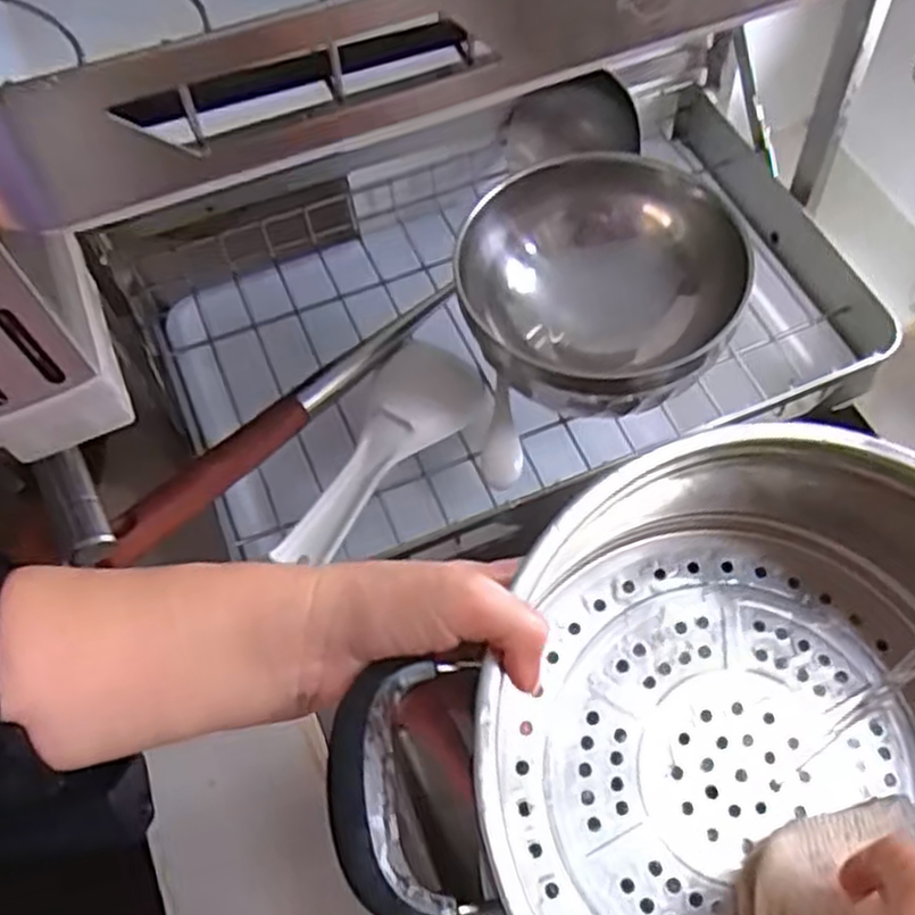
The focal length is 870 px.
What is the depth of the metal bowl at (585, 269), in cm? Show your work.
Endpoints: (453, 279), (754, 279)
Actual span ≈ 16.3 cm
Apparent span = 754 − 453 = 301 px
Distance = focal length × actual span / apparent span = 870 × 16.3 / 301 = 47.1 cm
